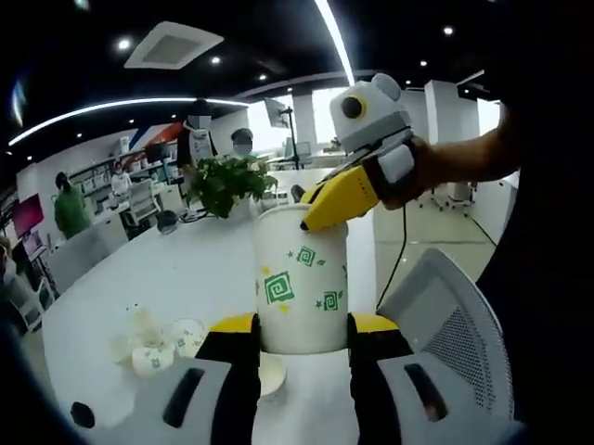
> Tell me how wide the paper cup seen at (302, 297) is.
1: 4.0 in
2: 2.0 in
2
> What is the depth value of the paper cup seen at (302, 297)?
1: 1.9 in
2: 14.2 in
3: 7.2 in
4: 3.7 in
4
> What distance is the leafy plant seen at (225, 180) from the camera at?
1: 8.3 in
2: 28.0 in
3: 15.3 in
2
